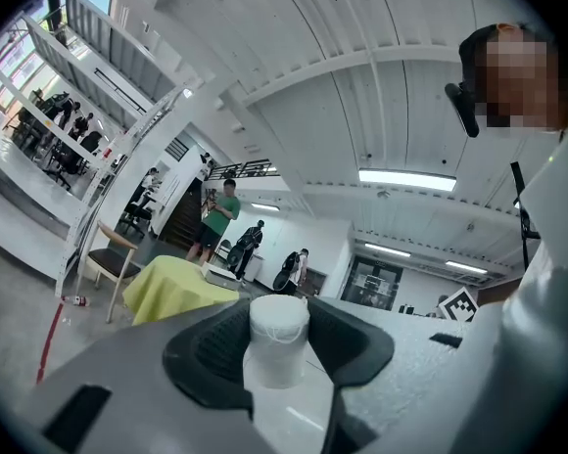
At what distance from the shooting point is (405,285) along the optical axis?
4304 millimetres

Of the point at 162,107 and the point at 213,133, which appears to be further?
the point at 213,133

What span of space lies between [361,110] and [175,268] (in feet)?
7.558

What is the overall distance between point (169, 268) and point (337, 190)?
2.832 m

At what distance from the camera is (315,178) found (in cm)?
293.6

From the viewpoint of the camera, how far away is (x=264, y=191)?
3.930m

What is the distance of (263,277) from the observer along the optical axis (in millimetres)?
4116

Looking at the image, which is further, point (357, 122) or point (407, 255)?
point (407, 255)

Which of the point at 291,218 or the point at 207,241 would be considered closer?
the point at 207,241

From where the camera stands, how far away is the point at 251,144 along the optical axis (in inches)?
312.41

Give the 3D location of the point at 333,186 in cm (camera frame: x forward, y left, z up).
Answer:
(284.3, -98.9, 80.9)

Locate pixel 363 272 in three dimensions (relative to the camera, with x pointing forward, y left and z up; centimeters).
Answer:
(534.9, -313.2, -178.7)

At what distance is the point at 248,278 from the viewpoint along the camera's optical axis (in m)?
3.896

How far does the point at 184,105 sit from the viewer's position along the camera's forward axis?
1.115 m

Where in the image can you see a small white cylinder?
(276,345)

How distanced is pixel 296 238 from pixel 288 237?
26.0 cm

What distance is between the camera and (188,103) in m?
1.140

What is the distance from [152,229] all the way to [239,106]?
10.668ft
